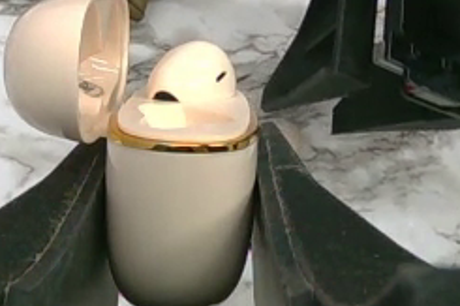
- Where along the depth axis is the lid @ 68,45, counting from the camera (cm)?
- The lid @ 68,45 sits about 11.6 cm away.
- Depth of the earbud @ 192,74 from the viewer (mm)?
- Its depth is about 130 mm.
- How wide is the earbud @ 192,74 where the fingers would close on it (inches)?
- 0.6 in wide.
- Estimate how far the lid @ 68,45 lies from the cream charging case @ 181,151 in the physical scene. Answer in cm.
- About 2.6 cm.
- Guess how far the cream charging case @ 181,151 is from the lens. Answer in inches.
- Close to 4.2 in.
